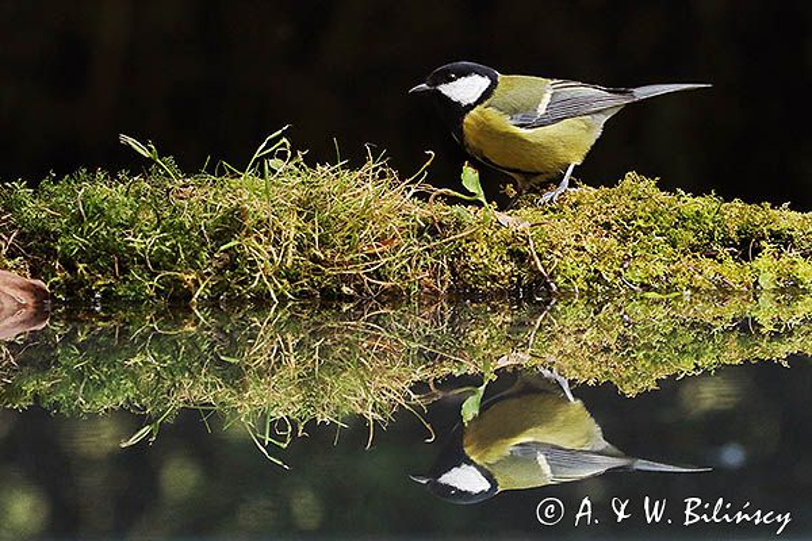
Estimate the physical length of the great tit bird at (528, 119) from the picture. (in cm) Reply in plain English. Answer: Looks like 13.5 centimetres.
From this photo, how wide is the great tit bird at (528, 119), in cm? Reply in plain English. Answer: Around 5.1 centimetres across.
